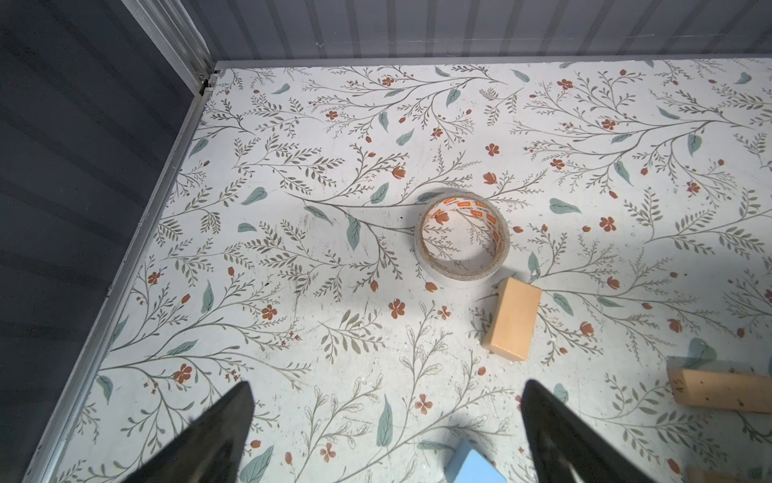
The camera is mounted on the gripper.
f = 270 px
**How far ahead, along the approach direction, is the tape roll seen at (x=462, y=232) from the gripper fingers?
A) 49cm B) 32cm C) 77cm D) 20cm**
D) 20cm

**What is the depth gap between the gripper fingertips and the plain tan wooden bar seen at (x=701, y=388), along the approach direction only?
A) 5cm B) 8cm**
B) 8cm

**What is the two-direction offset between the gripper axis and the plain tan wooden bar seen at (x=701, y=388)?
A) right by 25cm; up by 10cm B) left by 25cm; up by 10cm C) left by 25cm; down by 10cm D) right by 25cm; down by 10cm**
D) right by 25cm; down by 10cm

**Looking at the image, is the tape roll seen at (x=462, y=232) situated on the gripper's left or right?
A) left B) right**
B) right

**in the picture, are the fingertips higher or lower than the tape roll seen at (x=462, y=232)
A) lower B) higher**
A) lower

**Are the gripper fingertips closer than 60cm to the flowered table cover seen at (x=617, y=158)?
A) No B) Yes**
B) Yes

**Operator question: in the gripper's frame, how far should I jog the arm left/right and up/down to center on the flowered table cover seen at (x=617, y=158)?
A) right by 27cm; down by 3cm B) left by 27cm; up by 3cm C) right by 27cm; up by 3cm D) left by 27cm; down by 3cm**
C) right by 27cm; up by 3cm

